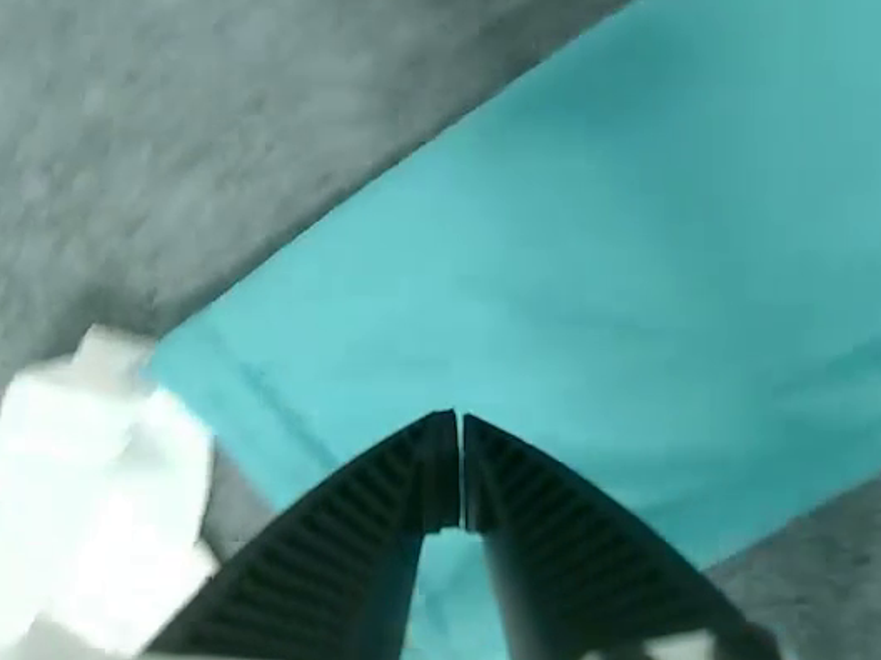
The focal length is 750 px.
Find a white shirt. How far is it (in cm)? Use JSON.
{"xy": [74, 485], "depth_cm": 20.7}
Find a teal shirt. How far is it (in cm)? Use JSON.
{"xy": [723, 204], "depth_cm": 21.0}
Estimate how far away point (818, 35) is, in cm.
19.9
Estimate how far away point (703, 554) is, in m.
0.23
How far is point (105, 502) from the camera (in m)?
0.23
